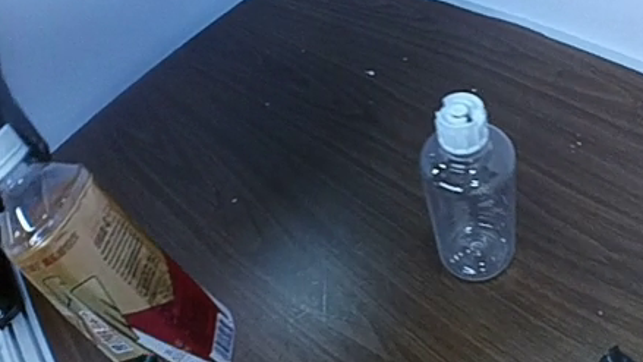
(1) how wide would u say the white cap at <462, 126> is
Report lengths in cm.
Solution: 3.2 cm
